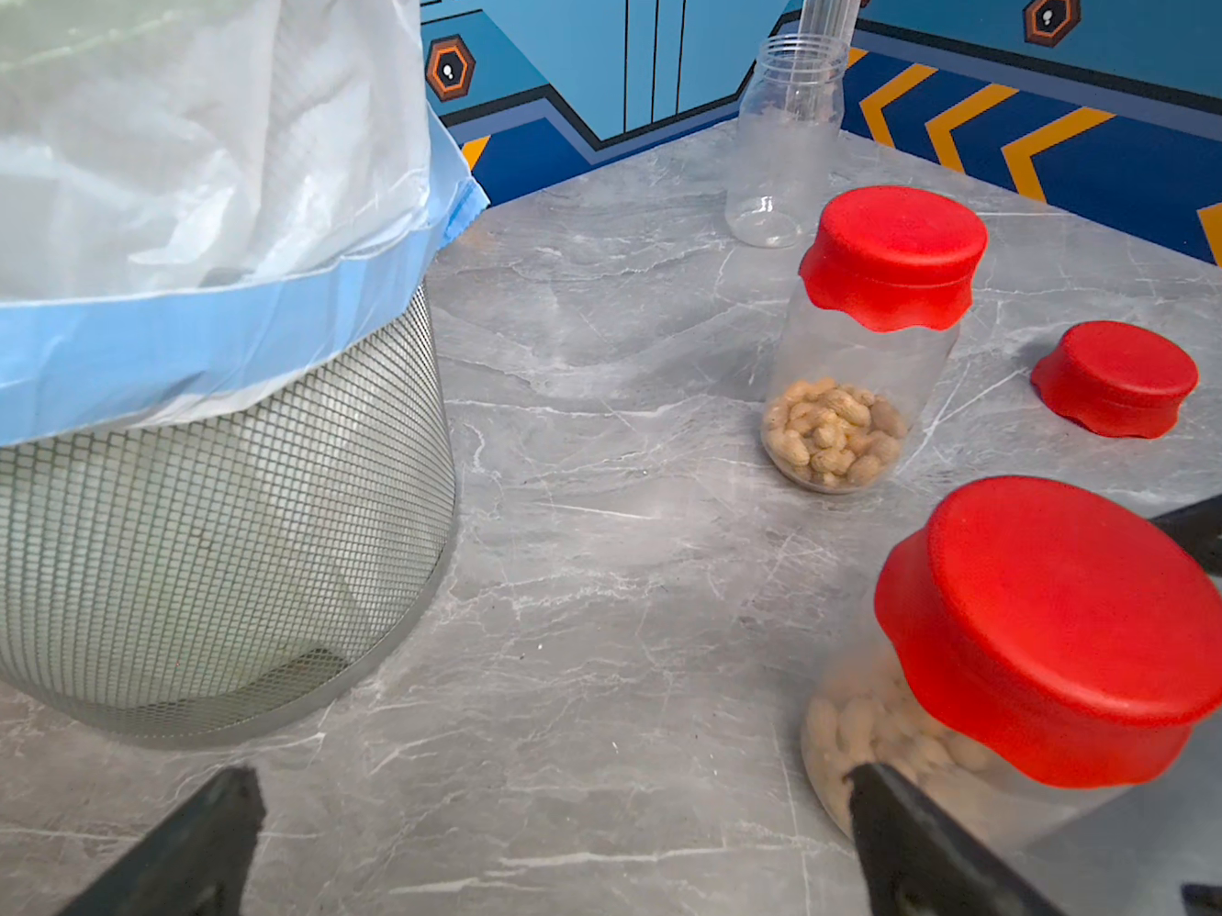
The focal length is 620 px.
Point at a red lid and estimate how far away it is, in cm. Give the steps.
Pixel: (1059, 626)
Endpoints: (966, 733), (1148, 522)
Size in the image = sqrt((1148 - 966)^2 + (733 - 522)^2) = 279 px
True size ≈ 7.1 cm
Distance = focal length * true size / size in the image = 620 * 7.1 / 279 = 15.8 cm
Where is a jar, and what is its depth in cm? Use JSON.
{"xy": [887, 270], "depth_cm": 25.0}
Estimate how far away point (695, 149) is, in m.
0.65
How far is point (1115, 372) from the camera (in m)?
0.34
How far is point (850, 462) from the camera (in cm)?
32.0
